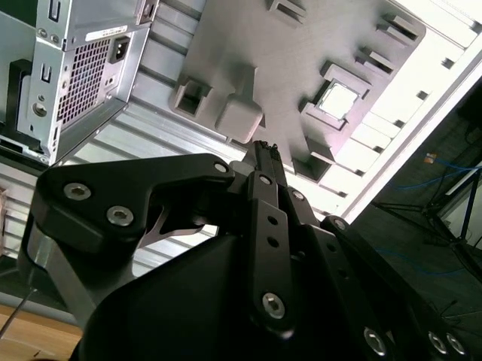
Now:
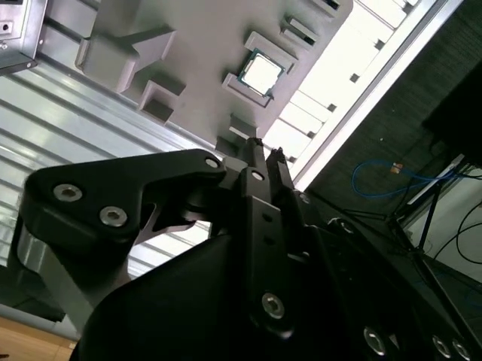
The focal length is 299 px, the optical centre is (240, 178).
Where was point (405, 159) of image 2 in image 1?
[440, 148]
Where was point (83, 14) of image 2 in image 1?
[171, 60]
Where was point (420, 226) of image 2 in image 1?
[459, 216]
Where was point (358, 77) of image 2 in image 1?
[426, 94]
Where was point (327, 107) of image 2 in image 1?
[395, 124]
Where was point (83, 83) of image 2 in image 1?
[167, 119]
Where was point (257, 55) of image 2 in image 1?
[335, 84]
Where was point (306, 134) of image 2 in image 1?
[374, 149]
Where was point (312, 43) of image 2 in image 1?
[388, 71]
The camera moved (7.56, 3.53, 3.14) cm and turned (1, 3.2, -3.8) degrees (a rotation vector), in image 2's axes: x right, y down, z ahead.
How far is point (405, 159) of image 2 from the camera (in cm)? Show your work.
Match in image 1: (440, 148)
Lens distortion: small
Corrected for the turn = (440, 148) rotated by (-1, -3.2, 3.8) degrees = (418, 167)
Disparity in x = 418 - 405 = 13 px
Pixels from centre = 418 - 240 = 178 px
Depth = (focal length * move right - pixels from centre * move ahead) / disparity = (299 * 7.56 - 178 * 3.14) / 13 = (2260.44 - 558.92) / 13 = 1701.52 / 13 = 130.9 cm
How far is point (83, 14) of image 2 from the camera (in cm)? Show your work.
Match in image 1: (171, 60)
Lens distortion: small
Corrected for the turn = (171, 60) rotated by (-1, -3.2, 3.8) degrees = (162, 60)
Disparity in x = 162 - 83 = 79 px
Pixels from centre = 162 - 240 = -78 px
Depth = (focal length * move right - pixels from centre * move ahead) / disparity = (299 * 7.56 - (-78) * 3.14) / 79 = (2260.44 - (-244.92)) / 79 = 2505.36 / 79 = 31.7 cm
